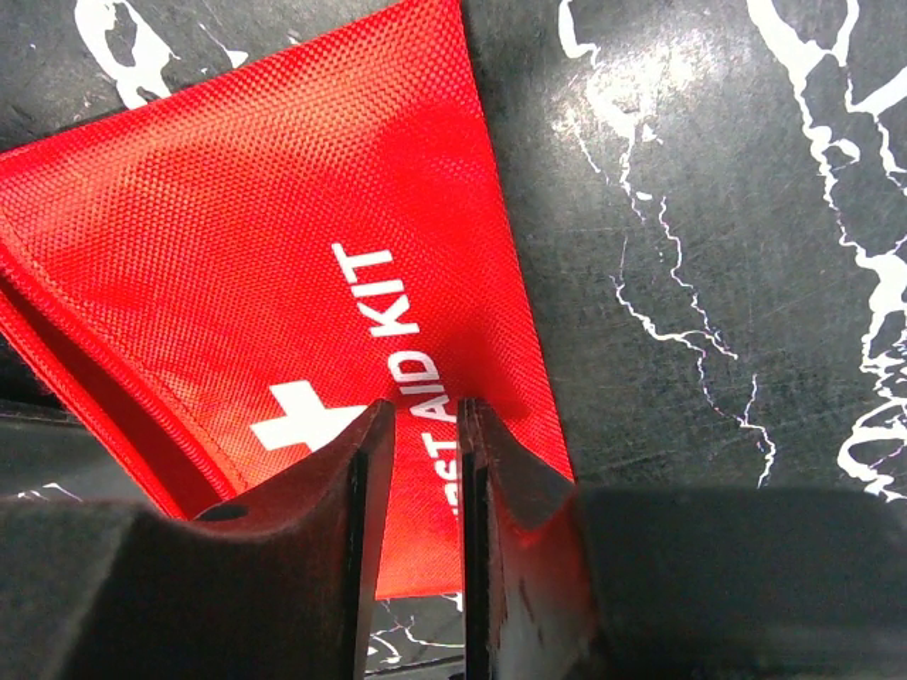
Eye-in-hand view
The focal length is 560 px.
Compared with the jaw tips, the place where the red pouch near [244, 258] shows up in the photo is higher.
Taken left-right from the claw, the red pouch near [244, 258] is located 4.1cm left.
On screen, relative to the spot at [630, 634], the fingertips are higher.
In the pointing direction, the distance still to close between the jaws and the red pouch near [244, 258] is 1.7cm.
